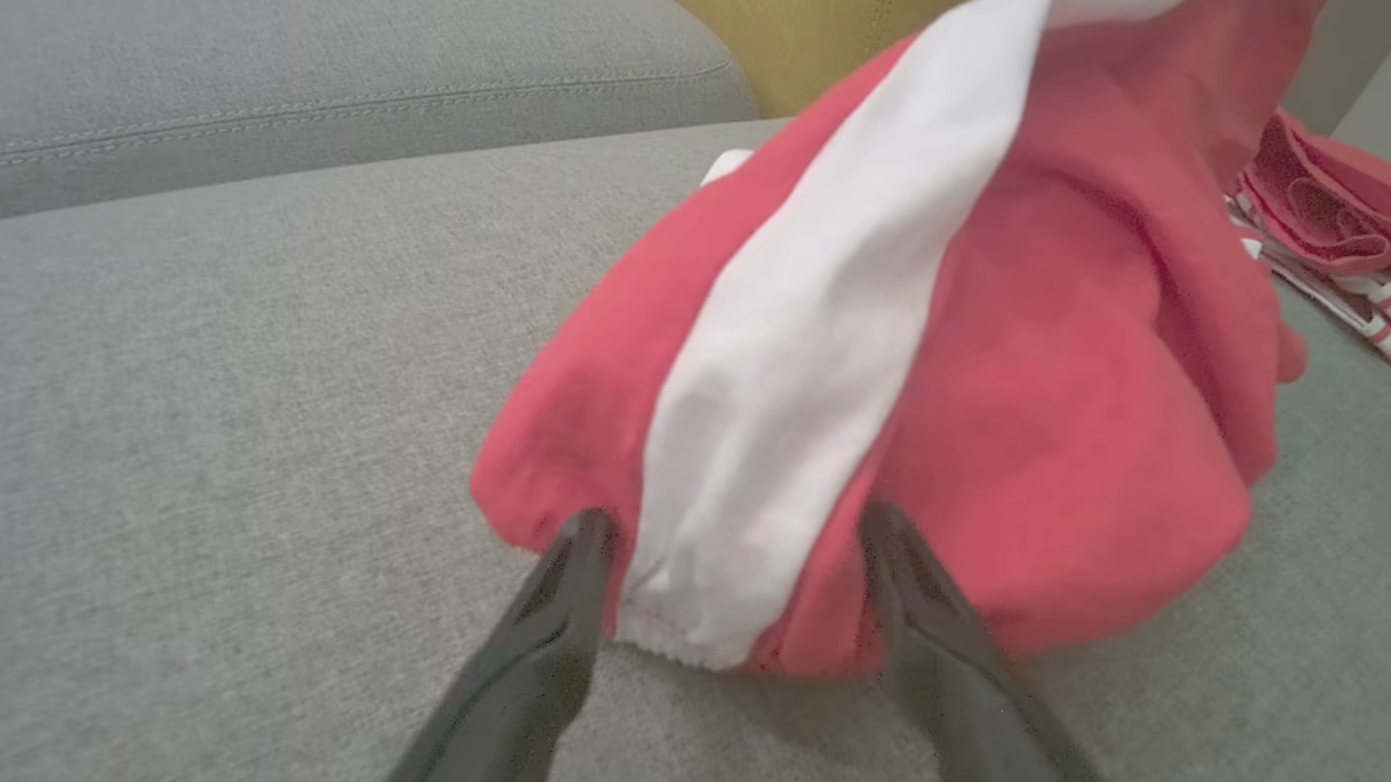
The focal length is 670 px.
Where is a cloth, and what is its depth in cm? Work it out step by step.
Pixel: (1002, 400)
Endpoints: (815, 106), (1182, 589)
Apparent size = √((1182 - 815)² + (589 - 106)²) = 607 px
Actual size ≈ 9.6 cm
Depth = focal length × actual size / apparent size = 670 × 9.6 / 607 = 10.6 cm
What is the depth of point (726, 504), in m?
0.09
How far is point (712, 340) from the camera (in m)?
0.09
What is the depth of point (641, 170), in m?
0.26
